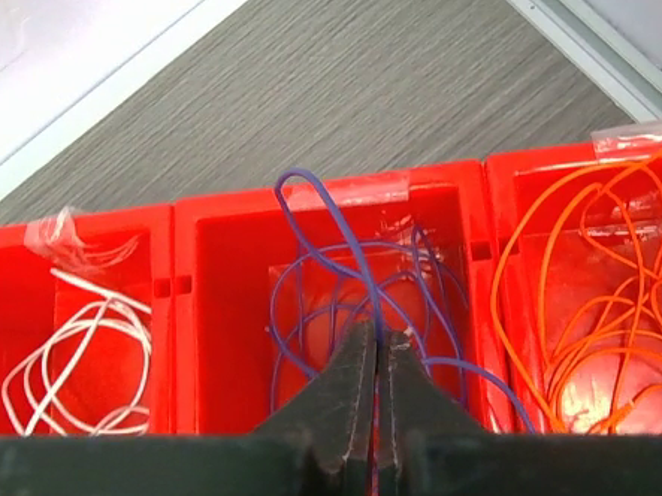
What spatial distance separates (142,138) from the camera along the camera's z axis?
13.55 inches

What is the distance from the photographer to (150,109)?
34.8 centimetres

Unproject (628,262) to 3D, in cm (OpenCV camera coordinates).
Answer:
(12.5, 0.6, 23.6)

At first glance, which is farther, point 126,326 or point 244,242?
point 126,326

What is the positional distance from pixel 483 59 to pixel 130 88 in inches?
8.11

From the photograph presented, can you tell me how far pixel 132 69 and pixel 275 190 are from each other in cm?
19.3

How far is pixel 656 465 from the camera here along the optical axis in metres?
0.031

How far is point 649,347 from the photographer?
244mm

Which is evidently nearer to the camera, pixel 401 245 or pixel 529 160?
pixel 529 160

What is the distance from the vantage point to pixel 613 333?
246 millimetres

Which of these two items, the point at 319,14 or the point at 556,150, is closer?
the point at 556,150

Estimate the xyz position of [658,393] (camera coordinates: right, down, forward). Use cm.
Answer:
(14.3, 6.3, 23.9)

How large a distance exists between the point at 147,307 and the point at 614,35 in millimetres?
303

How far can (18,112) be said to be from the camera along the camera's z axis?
36.2 centimetres

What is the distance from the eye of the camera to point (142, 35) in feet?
1.207

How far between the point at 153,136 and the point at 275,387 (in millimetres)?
161

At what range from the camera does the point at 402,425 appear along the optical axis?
83 mm

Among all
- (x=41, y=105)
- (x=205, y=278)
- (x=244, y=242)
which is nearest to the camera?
(x=205, y=278)

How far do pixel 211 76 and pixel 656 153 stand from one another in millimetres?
244

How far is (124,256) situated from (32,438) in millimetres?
236

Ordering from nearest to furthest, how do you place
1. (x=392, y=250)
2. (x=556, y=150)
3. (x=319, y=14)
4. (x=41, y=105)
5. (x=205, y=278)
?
1. (x=556, y=150)
2. (x=205, y=278)
3. (x=392, y=250)
4. (x=319, y=14)
5. (x=41, y=105)

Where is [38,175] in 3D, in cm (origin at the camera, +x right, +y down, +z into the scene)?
(-16.8, -4.1, 35.4)

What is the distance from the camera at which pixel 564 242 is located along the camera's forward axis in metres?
0.264
